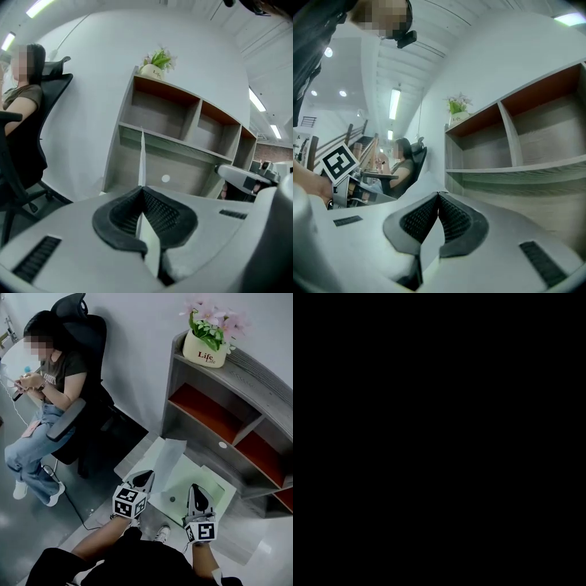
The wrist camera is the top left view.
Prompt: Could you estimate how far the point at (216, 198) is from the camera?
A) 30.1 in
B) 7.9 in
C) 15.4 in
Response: C)

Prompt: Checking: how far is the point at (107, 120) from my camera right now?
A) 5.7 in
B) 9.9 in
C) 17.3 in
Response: C)

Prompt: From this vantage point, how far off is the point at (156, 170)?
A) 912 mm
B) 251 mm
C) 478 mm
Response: C)

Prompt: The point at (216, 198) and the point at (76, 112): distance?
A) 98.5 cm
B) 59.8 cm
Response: A)

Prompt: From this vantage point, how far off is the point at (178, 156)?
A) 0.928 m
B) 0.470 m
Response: B)

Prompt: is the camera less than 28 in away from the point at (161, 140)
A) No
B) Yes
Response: B)

